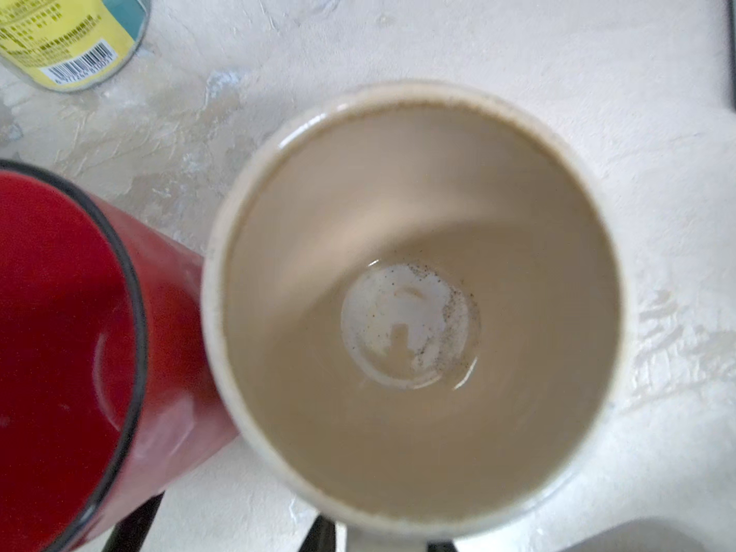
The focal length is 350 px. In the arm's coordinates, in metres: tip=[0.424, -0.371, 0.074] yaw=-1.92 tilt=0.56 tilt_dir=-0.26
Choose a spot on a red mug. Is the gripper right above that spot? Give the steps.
Red mug: pixel (60, 403)
Spot straight below the gripper: (374, 502)
Offset right in the picture ≈ -0.129 m
Offset up in the picture ≈ 0.017 m
Picture right, in the arm's axes = (cos(yaw), sin(yaw)) = (cos(-1.92), sin(-1.92)) = (-0.342, -0.940)
Picture up, in the arm's axes = (-sin(yaw), cos(yaw)) = (0.940, -0.342)
Move = offset right * picture right + offset up * picture up = -0.129 * (-0.342, -0.940) + 0.017 * (0.940, -0.342) = (0.060, 0.115) m
New position = tip + move = (0.424, -0.371) + (0.060, 0.115) = (0.484, -0.256) m
Length of the move = sqrt(0.060^2 + 0.115^2) = 0.130 m
Lined up (within 0.02 m)? 0.130 >= 0.02, so no
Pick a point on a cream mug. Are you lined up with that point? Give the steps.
Cream mug: pixel (416, 304)
Spot straight below the gripper: (374, 502)
Offset right in the picture ≈ 0.014 m
Offset up in the picture ≈ 0.054 m
Picture right, in the arm's axes = (cos(yaw), sin(yaw)) = (cos(-1.92), sin(-1.92)) = (-0.342, -0.940)
Picture up, in the arm's axes = (-sin(yaw), cos(yaw)) = (0.940, -0.342)
Move = offset right * picture right + offset up * picture up = 0.014 * (-0.342, -0.940) + 0.054 * (0.940, -0.342) = (0.046, -0.032) m
New position = tip + move = (0.424, -0.371) + (0.046, -0.032) = (0.470, -0.403) m
Length of the move = sqrt(0.046^2 + (-0.032)^2) = 0.056 m
Lined up (within 0.02 m)? 0.056 >= 0.02, so no
